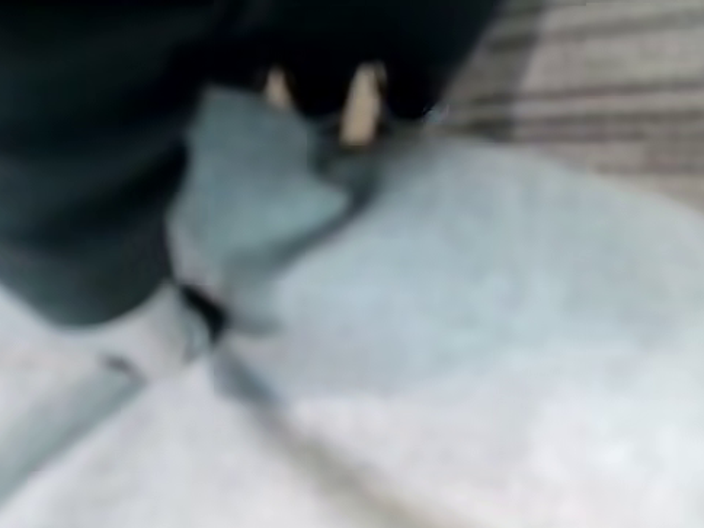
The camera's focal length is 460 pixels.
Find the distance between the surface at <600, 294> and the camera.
About 11.1 cm from the camera.
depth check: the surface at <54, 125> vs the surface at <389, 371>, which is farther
Probably the surface at <389, 371>.
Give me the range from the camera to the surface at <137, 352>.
Approximately 10.6 cm.
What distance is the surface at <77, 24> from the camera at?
Somewhere near 5.8 cm.
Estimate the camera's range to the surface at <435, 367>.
10.8 cm.
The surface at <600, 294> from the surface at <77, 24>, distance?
It's about 11.2 cm.
